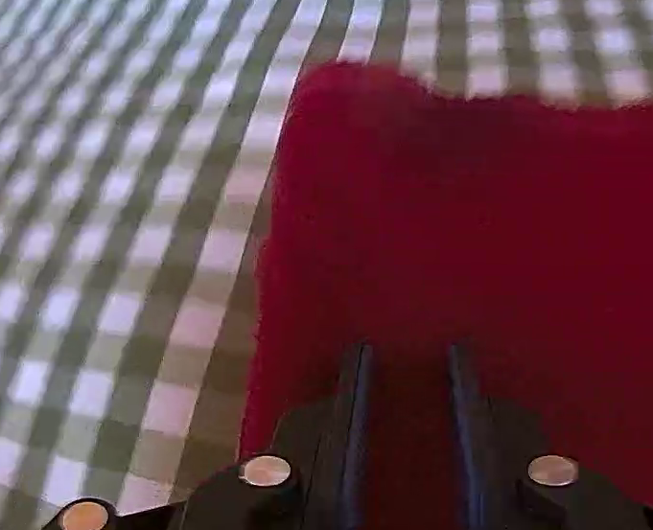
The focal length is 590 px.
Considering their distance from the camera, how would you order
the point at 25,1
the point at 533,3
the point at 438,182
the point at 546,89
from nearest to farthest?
the point at 438,182
the point at 546,89
the point at 533,3
the point at 25,1

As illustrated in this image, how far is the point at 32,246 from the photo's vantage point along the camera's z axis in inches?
8.37

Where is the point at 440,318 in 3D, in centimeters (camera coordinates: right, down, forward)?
(3.0, 1.4, 15.2)

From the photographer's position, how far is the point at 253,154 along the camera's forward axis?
0.706ft

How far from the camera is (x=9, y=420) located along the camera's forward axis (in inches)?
6.65

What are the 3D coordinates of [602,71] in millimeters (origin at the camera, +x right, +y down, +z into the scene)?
(108, -77, 207)

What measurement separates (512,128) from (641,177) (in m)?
0.045

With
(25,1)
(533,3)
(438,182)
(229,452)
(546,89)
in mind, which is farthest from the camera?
(25,1)

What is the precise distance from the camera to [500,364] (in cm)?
14.2

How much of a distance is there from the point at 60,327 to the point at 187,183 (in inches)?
2.76

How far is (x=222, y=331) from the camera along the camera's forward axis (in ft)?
0.568

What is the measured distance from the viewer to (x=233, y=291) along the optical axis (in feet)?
0.594

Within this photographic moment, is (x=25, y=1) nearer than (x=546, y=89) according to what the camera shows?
No

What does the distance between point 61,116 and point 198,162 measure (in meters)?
0.096

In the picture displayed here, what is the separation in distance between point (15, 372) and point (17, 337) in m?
0.014

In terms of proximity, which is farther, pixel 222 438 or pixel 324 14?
pixel 324 14

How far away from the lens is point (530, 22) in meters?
0.233

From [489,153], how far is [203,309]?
10.1 centimetres

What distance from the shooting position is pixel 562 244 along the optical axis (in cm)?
15.8

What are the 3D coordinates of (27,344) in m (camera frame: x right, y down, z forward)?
(-0.104, 0.028, 0.185)

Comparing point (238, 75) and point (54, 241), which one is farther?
point (238, 75)

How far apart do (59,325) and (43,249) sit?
0.039 meters

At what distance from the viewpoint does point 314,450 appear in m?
0.090
